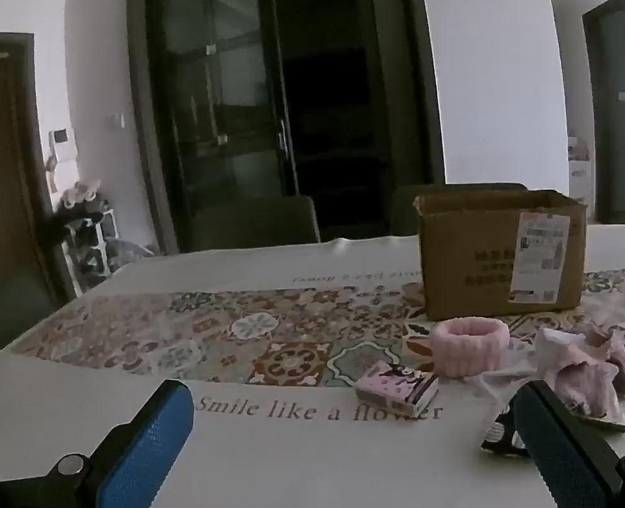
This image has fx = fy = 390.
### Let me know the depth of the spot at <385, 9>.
about 63.3 inches

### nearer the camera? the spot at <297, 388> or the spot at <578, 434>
the spot at <578, 434>

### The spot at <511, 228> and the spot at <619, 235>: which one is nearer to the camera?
the spot at <511, 228>

